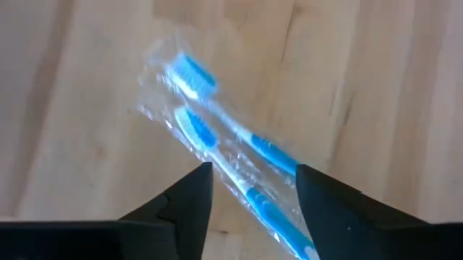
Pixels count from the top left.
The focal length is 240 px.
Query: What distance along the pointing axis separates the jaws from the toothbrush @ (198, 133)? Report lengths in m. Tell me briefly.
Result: 0.06 m.
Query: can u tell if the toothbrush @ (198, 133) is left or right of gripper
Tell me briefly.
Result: Left, no doubt.
